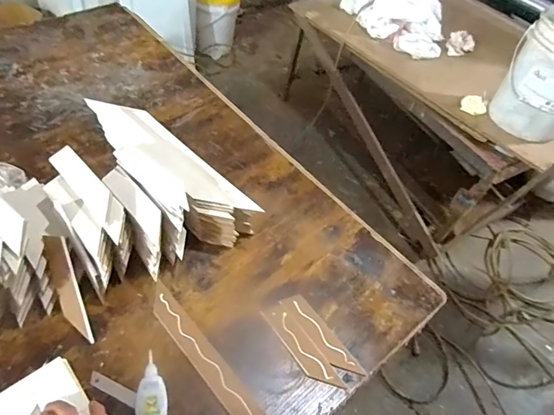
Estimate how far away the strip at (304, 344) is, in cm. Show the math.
Endpoints: (277, 304), (343, 388)
Actual span ≈ 16.4 cm
Apparent span = √((343 - 277)² + (388 - 304)²) = 107 px
Focal length ≈ 420 px
Depth = focal length × actual span / apparent span = 420 × 16.4 / 107 = 64.4 cm
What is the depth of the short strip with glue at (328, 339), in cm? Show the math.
Endpoints: (293, 295), (361, 375)
Actual span ≈ 16.6 cm
Apparent span = √((361 - 293)² + (375 - 295)²) = 105 px
Depth = focal length × actual span / apparent span = 420 × 16.6 / 105 = 66.4 cm
